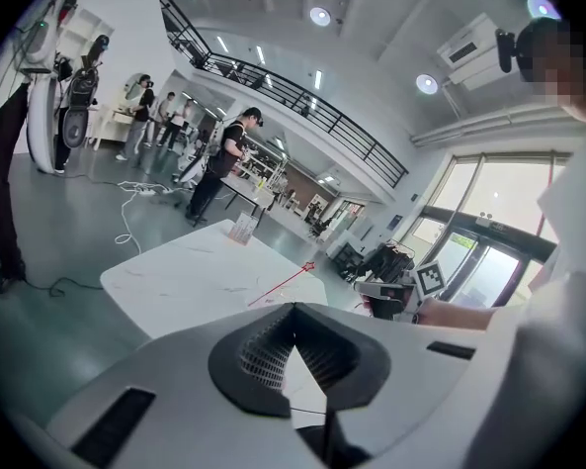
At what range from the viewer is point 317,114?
353.0cm

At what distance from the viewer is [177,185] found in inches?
86.38

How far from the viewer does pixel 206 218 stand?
204.7 cm

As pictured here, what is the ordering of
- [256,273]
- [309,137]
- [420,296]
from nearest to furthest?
1. [420,296]
2. [256,273]
3. [309,137]

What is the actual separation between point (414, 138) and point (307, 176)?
3.86 metres

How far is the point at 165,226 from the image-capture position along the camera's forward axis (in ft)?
4.56

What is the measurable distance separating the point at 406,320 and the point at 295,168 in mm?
5486

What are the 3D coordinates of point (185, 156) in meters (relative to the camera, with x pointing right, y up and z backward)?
(-2.079, 1.491, -2.297)

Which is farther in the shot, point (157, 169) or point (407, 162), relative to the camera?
point (407, 162)

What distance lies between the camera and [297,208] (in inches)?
212.96

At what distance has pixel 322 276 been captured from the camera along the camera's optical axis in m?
3.25

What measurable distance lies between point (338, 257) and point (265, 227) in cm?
234.1

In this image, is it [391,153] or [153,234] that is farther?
[391,153]

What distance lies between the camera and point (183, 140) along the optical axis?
363.3 cm

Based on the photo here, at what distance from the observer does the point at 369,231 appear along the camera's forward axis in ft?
13.72

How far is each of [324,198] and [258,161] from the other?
8.740ft

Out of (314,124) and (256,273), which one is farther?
(314,124)

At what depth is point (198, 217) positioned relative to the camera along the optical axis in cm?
174.3

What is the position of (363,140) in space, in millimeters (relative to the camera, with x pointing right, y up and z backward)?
(2032, 2682, -3642)

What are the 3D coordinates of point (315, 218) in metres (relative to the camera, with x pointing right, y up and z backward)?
(0.843, 0.603, -5.456)

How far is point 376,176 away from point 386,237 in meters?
1.69

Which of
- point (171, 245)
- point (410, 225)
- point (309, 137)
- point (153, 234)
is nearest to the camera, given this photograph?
point (171, 245)

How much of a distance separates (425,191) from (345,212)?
2.81 metres
